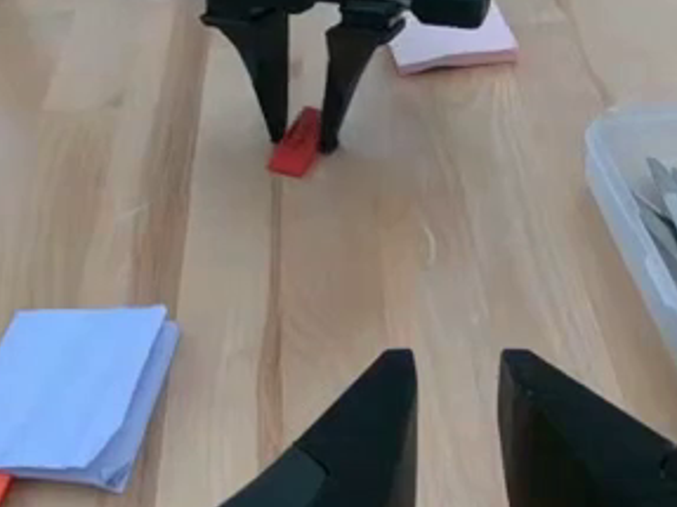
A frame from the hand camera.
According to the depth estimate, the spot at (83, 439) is 298 millimetres from the camera.
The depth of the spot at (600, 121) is 368 millimetres.
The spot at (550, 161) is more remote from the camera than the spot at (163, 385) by 79 millimetres.
